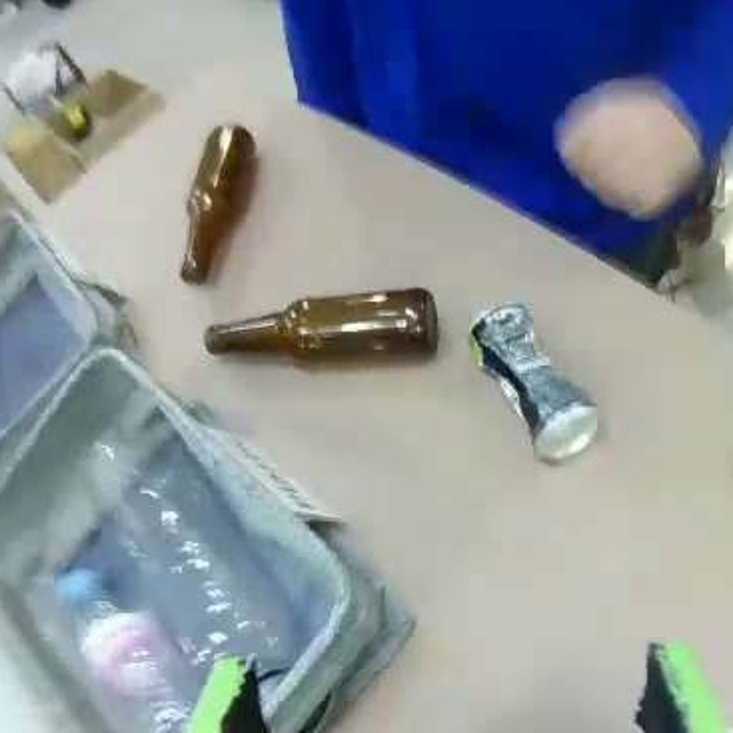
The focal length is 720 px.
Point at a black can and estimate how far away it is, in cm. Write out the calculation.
Location: (536, 380)
Edges: (492, 310), (580, 452)
Size in the image = sqrt((580 - 492)^2 + (452 - 310)^2) = 167 px
Physical size: about 12.0 cm
Depth = focal length * physical size / size in the image = 720 * 12.0 / 167 = 51.7 cm
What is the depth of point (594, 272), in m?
0.571
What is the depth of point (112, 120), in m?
2.138
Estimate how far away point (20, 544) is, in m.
0.524
